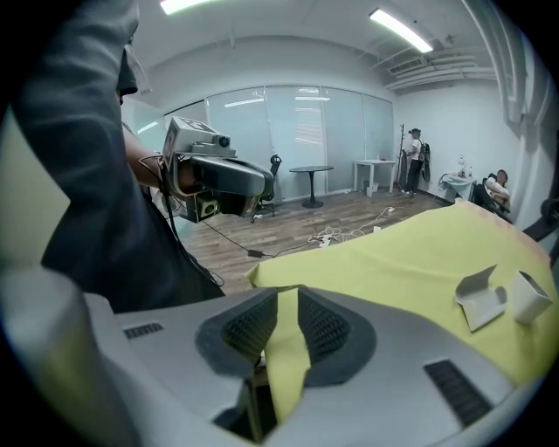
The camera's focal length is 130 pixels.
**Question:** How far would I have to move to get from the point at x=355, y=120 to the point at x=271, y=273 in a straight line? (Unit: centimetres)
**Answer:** 346.4 cm or so.

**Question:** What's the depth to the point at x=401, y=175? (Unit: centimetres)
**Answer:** I'd say 257.0 cm.

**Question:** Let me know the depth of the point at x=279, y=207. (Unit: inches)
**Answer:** 104.9 in from the camera.

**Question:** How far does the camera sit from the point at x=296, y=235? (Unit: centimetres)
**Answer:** It's about 175.5 cm away.

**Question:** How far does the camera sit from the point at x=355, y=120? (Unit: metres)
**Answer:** Close to 2.259 m.

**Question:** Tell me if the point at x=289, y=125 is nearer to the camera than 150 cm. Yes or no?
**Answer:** no

